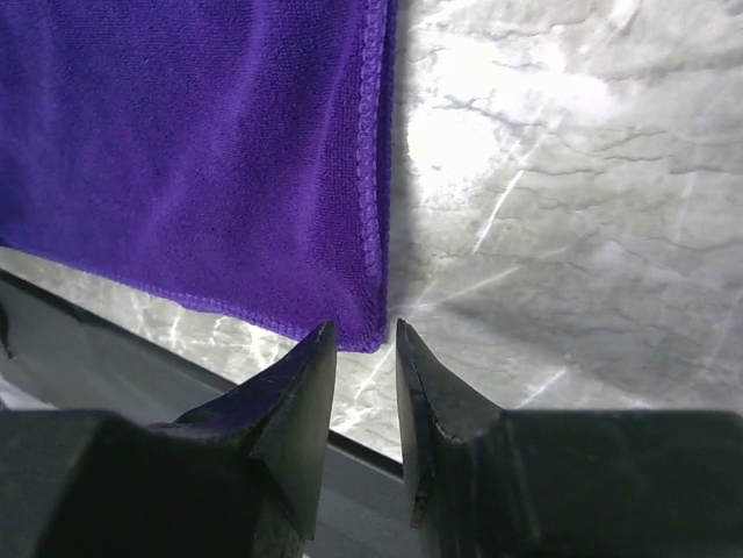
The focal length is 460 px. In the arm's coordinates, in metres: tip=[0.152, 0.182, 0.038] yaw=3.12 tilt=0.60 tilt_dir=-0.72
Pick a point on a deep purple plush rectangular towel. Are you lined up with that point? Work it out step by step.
Deep purple plush rectangular towel: at (194, 145)
Where the gripper would land if lowered straight down: (403, 292)
Error right in the image ~ -0.086 m
Error up in the image ~ 0.048 m
Image right, in the arm's axes = (cos(yaw), sin(yaw)) = (cos(3.12), sin(3.12)) = (-1.000, 0.022)
Image up, in the arm's axes = (-sin(yaw), cos(yaw)) = (-0.022, -1.000)
Move = error right * image right + error up * image up = -0.086 * (-1.000, 0.022) + 0.048 * (-0.022, -1.000) = (0.085, -0.050) m
Goal = tip + move = (0.152, 0.182) + (0.085, -0.050) = (0.237, 0.132) m
Distance to move = sqrt(0.085**2 + (-0.050)**2) = 0.099 m
Lined up (within 0.02 m)? 0.099 >= 0.02, so no
